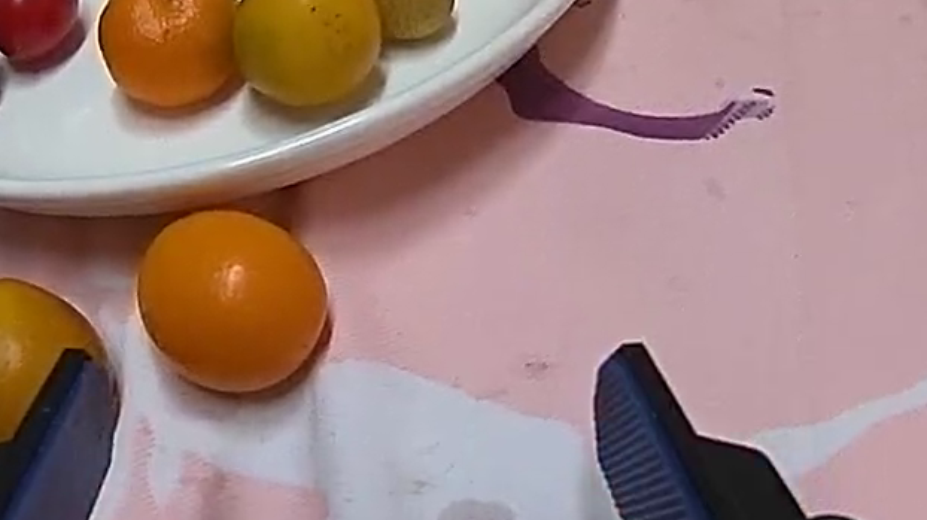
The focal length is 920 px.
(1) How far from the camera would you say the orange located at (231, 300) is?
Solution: Estimated at 171 mm.
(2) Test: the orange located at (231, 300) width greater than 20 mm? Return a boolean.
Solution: True
